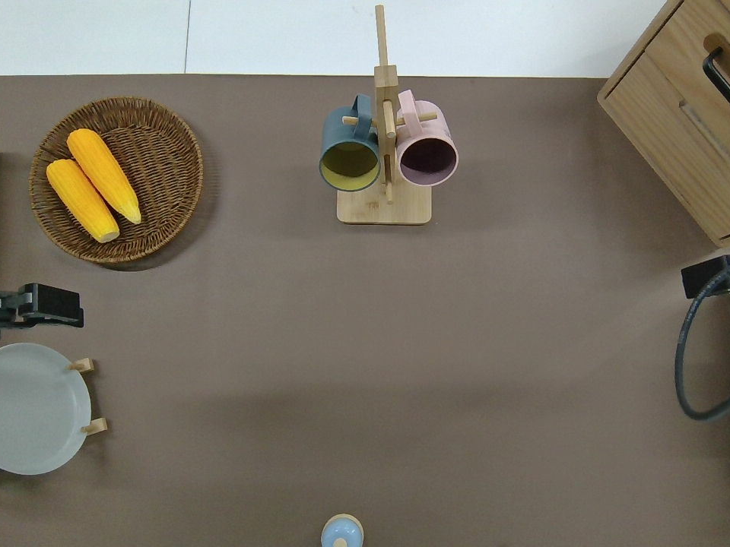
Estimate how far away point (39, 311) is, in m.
0.473
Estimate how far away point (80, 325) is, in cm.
56.1
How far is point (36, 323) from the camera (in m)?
0.504
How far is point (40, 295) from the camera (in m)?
0.476
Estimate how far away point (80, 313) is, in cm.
55.6
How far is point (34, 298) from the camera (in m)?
0.470
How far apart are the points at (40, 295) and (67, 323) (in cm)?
7.2
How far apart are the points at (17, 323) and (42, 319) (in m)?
0.020
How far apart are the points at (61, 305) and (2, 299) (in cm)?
4.5
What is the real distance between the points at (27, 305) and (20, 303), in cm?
0.9
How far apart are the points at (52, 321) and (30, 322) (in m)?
0.019
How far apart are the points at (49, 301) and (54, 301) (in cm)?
0.8
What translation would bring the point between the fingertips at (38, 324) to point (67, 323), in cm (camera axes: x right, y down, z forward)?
4.9, -0.4, -2.8
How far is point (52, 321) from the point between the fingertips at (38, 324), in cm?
7.1
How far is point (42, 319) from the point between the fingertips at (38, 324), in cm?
7.5
